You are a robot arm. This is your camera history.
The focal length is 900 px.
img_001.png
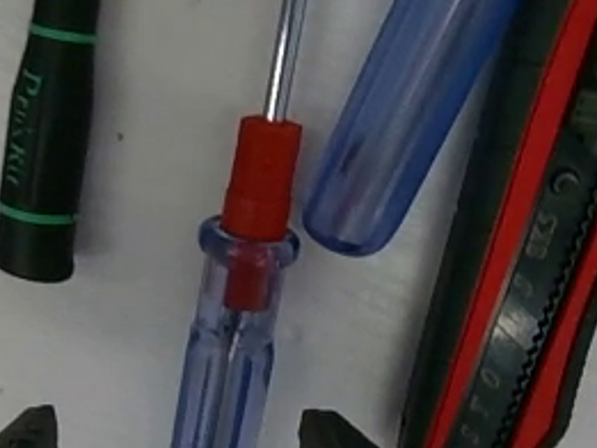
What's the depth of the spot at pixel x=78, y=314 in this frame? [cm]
approx. 19.2 centimetres
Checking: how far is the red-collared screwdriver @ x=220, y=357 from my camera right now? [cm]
approx. 18.3 centimetres
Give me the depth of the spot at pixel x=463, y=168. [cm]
approx. 18.5 centimetres
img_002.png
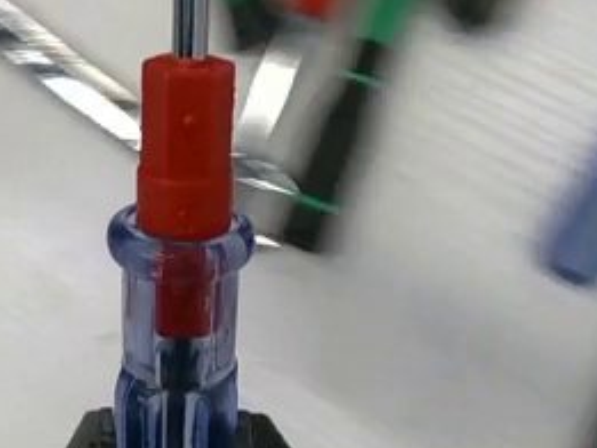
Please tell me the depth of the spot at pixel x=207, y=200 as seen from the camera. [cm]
approx. 11.6 centimetres
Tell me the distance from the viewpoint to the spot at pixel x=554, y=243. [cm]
approx. 24.8 centimetres
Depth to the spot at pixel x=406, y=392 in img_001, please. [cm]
approx. 20.1 centimetres
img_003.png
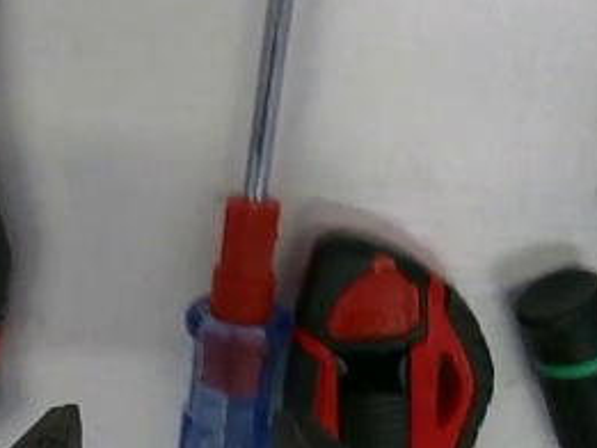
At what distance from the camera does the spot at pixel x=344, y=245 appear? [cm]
approx. 16.9 centimetres
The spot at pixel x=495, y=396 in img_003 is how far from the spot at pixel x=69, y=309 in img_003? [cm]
approx. 9.1 centimetres
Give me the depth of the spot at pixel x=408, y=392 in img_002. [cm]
approx. 25.9 centimetres
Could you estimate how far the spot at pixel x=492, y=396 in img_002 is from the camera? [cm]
approx. 25.4 centimetres
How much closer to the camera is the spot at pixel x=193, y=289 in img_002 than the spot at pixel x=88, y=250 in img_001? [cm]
7.1 centimetres
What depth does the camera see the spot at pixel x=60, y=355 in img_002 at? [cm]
approx. 28.1 centimetres
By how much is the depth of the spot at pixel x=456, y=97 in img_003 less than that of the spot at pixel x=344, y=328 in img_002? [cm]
8.9 centimetres
